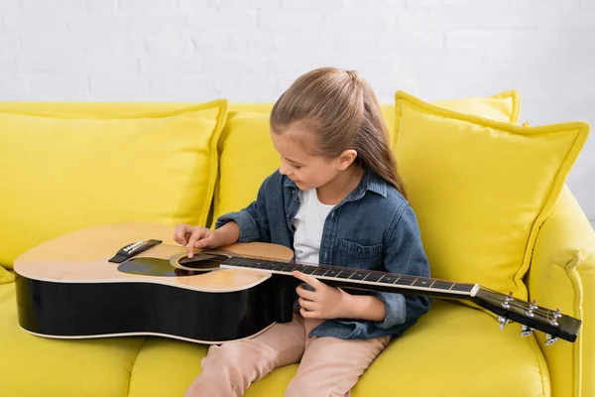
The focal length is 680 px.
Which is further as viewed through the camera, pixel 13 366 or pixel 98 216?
pixel 98 216

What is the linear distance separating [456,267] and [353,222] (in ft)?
0.88

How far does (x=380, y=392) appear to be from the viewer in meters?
1.29

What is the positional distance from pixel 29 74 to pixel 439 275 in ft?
6.03

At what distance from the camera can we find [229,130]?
6.49 ft

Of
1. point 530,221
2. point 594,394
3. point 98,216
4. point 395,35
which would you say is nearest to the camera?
point 594,394

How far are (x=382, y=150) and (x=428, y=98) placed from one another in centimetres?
107

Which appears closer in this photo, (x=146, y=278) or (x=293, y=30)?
(x=146, y=278)

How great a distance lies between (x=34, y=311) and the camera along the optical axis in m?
1.48

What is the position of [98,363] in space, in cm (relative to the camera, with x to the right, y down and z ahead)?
(-42, 35, 143)

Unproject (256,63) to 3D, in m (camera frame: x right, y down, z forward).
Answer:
(-0.15, -0.50, 2.52)

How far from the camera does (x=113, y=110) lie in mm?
2074

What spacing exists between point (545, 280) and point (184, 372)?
0.75 m

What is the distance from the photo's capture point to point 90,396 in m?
1.40

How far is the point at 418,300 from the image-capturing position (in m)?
1.46

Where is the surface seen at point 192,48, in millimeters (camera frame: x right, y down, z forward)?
(-386, -554, 2523)

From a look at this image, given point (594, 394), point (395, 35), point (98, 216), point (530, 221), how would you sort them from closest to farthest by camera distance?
point (594, 394)
point (530, 221)
point (98, 216)
point (395, 35)

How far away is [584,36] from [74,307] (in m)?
1.93

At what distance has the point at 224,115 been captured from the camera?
1953 mm

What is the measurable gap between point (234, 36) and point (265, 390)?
151 cm

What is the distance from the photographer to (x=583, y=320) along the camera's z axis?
1.27 m

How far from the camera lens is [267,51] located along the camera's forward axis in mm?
2502
